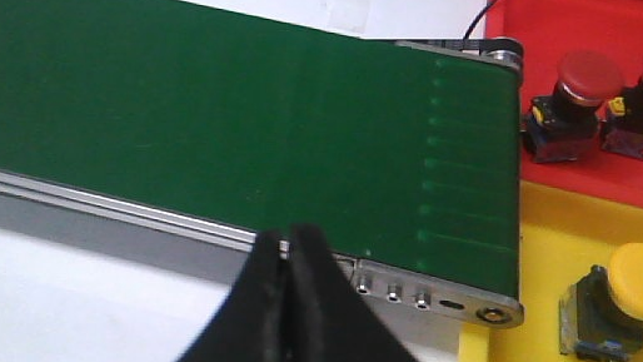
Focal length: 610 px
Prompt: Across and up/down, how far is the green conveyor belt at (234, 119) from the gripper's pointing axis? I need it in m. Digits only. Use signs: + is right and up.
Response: [-0.032, -0.056]

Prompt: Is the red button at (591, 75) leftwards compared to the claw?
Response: No.

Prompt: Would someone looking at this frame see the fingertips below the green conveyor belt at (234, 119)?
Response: Yes.

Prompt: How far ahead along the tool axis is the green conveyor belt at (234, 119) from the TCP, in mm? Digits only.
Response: 222

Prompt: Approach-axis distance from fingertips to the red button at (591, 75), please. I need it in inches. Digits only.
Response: 9.8

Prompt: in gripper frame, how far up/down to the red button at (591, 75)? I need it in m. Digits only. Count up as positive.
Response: -0.038

